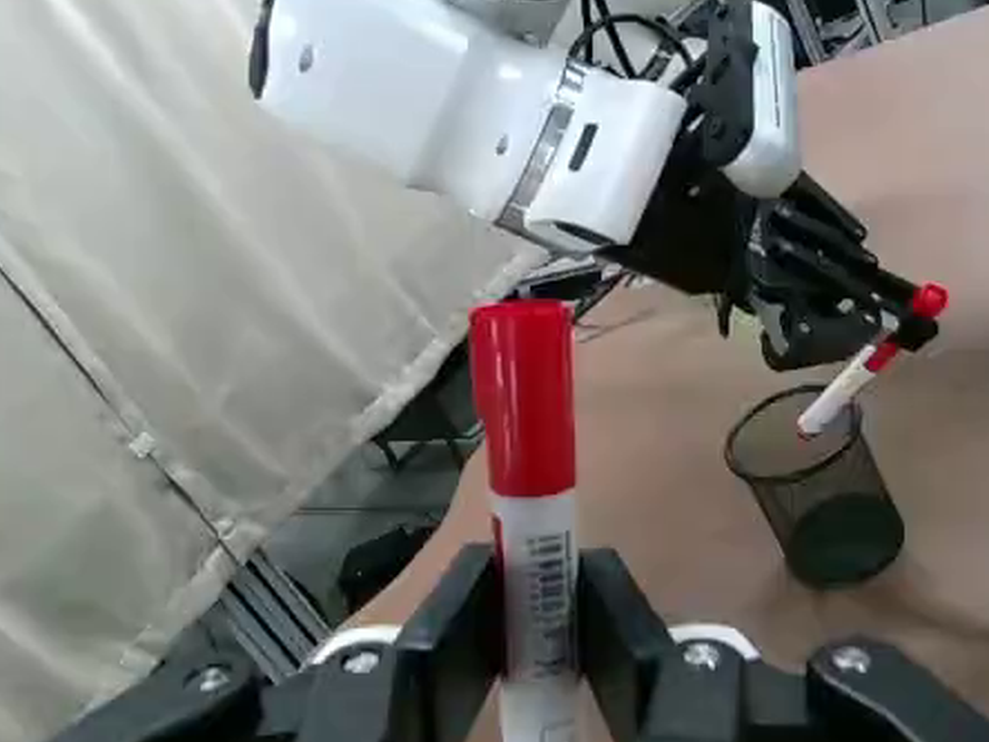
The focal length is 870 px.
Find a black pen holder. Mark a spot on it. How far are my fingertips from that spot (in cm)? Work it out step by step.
Where the fingertips would meet: pixel (548, 577), depth ≈ 15.6 cm
Black pen holder: pixel (818, 486), depth ≈ 52.0 cm
Forward = object depth - fingertip depth = 52.0 - 15.6 = 36.4 cm
Right of the fingertips ≈ 14.3 cm
Down from the fingertips ≈ 7.3 cm
Straight-line distance = √(forward² + right² + down²) = √(36.4² + 14.3² + 7.3²) = 39.8 cm
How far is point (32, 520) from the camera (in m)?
1.133
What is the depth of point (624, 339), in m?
1.009
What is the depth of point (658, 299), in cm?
105.8
